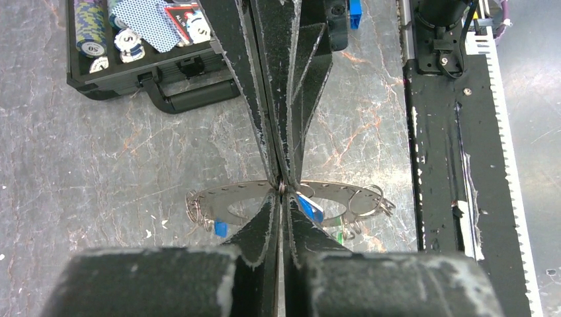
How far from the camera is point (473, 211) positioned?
1.183ft

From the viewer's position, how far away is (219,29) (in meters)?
0.108

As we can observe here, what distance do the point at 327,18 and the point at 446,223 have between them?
0.326m

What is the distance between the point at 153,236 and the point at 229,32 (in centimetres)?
34.6

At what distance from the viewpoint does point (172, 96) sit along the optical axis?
1.321 ft

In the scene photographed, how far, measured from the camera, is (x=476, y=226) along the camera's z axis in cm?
35.5

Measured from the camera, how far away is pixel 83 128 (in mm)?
427

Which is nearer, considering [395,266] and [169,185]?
[395,266]

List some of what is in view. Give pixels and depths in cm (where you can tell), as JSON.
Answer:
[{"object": "keyring", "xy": [231, 196]}, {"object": "table", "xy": [99, 172], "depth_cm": 40.7}]

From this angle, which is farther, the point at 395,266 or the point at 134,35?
the point at 134,35

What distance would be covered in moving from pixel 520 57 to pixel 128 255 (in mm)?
548

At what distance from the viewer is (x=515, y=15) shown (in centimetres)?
43.2

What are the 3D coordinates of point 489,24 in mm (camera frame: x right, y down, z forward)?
(311, -206, 432)

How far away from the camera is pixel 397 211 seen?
0.369m

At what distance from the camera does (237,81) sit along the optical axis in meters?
0.114

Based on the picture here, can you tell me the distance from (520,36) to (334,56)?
0.277 meters

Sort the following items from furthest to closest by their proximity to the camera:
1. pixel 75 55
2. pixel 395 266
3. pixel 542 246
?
pixel 75 55 > pixel 542 246 > pixel 395 266

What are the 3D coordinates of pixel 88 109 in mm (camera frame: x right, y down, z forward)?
(-301, -77, 435)
